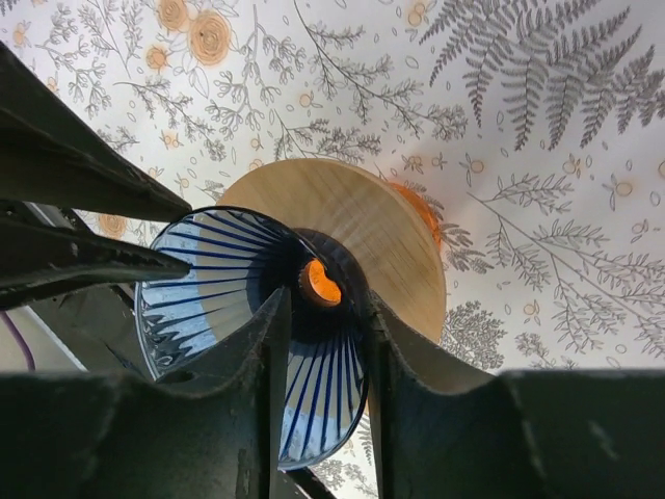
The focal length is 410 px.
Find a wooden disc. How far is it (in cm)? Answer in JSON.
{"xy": [334, 198], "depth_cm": 16.7}
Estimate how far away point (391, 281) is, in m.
0.167
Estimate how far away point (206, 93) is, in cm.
33.5
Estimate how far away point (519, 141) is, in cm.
26.4
